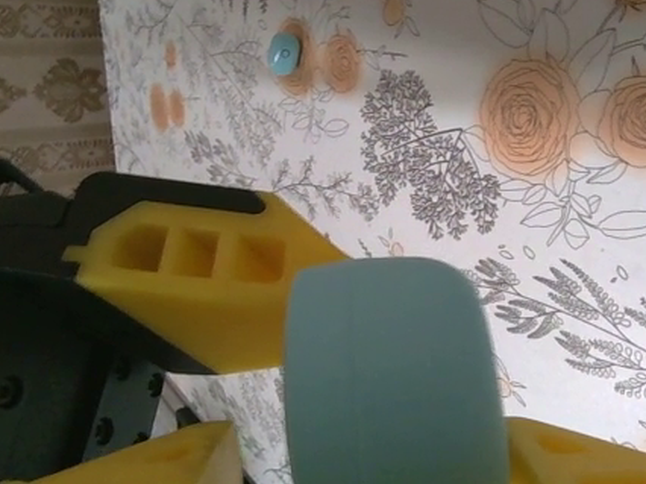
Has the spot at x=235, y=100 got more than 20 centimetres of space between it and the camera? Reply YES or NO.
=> YES
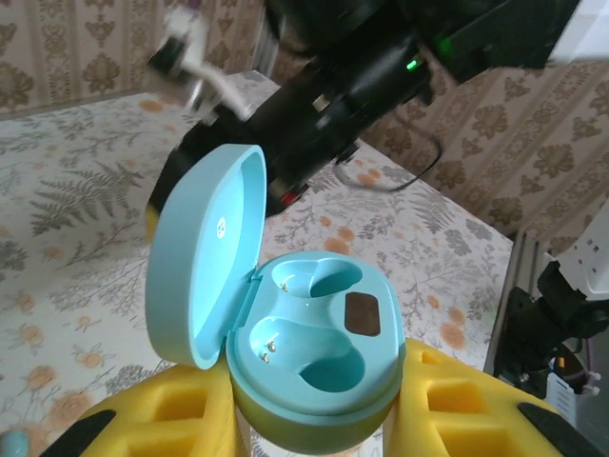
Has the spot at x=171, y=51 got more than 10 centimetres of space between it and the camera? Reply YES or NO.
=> YES
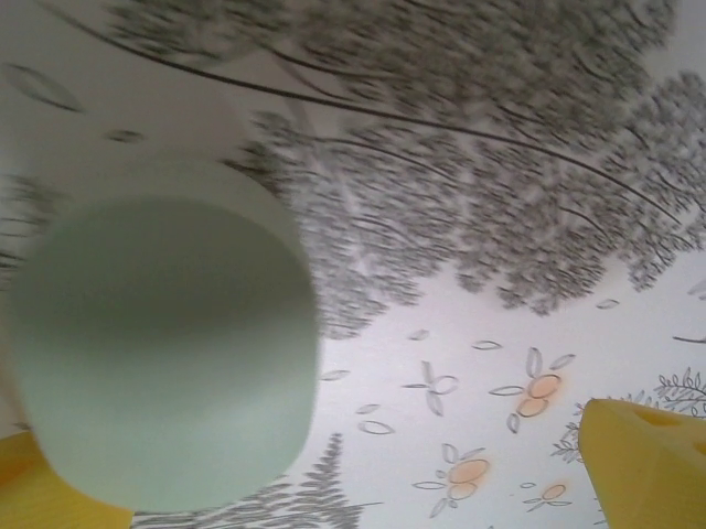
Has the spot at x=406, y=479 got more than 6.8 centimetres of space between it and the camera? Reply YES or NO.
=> YES
